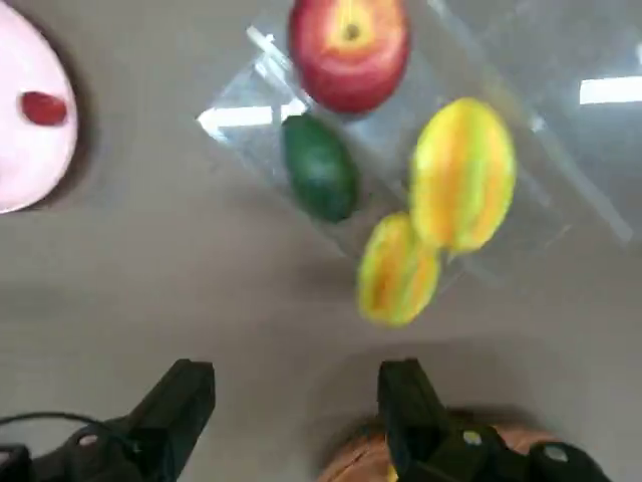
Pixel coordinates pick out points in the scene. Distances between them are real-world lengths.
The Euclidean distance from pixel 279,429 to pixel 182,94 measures 39 cm.
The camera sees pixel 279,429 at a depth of 47 cm.
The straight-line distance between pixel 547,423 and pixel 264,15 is 56 cm.
